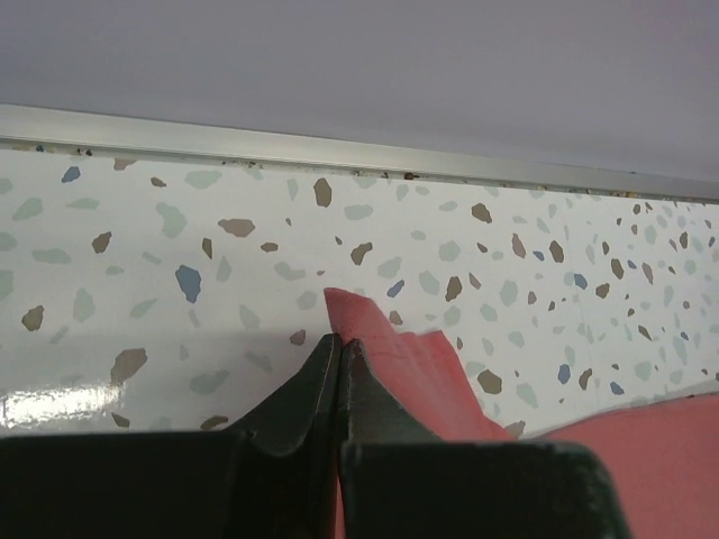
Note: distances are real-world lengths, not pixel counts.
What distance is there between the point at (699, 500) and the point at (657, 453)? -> 2.0 inches
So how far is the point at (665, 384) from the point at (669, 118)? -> 8.8 inches
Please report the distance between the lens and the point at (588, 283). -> 14.5 inches
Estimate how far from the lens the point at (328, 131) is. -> 12.1 inches
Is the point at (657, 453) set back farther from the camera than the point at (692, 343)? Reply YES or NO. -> NO
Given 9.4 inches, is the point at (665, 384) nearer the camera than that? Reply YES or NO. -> NO
